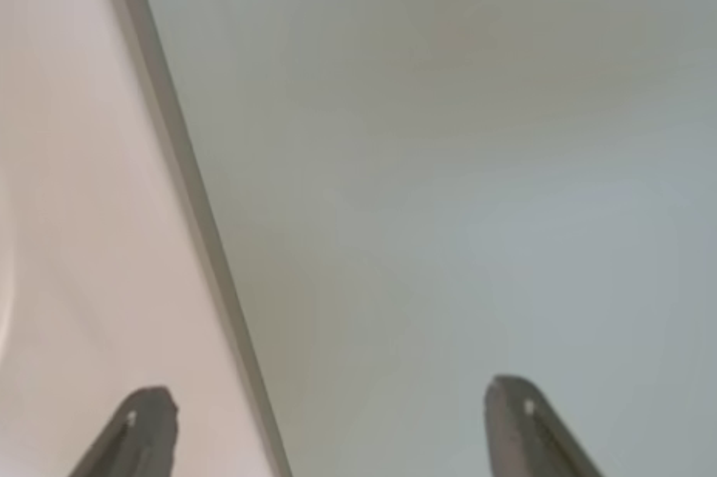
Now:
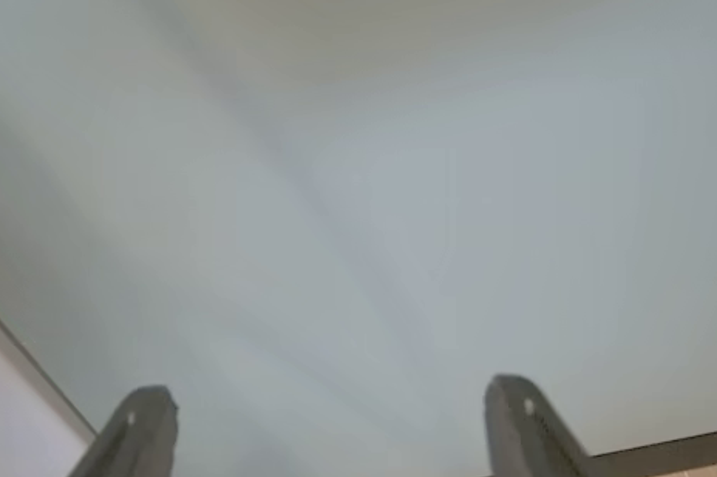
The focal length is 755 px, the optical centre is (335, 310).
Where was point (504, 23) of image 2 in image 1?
[666, 260]
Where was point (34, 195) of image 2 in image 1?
[334, 319]
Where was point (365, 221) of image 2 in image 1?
[545, 370]
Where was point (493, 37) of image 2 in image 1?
[658, 267]
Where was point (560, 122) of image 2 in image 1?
[693, 325]
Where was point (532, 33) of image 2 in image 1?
[683, 268]
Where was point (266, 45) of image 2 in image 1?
[513, 252]
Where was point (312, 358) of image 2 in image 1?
[478, 465]
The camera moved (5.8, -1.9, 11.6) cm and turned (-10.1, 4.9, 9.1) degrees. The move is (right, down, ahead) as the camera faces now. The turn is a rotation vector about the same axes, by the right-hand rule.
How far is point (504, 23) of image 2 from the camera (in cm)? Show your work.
Match in image 1: (666, 260)
Lens distortion: small
Without the rotation = (666, 260) rotated by (10.1, -4.9, -9.1) degrees = (579, 80)
Shift in x = 579 − 504 = 75 px
Pixels from centre = 579 − 335 = 244 px
Depth = (focal length × move right − pixels from centre × move ahead) / shift = (755 × 5.8 − 244 × 11.6) / 75 = (4379 − 2830.4) / 75 = 1548.6 / 75 = 20.6 cm
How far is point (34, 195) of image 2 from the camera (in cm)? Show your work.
Match in image 1: (334, 319)
Lens distortion: small
Without the rotation = (334, 319) rotated by (10.1, -4.9, -9.1) degrees = (260, 190)
Shift in x = 260 − 34 = 226 px
Pixels from centre = 260 − 335 = -75 px
Depth = (focal length × move right − pixels from centre × move ahead) / shift = (755 × 5.8 − (-75) × 11.6) / 226 = (4379 − (-870)) / 226 = 5249 / 226 = 23.2 cm
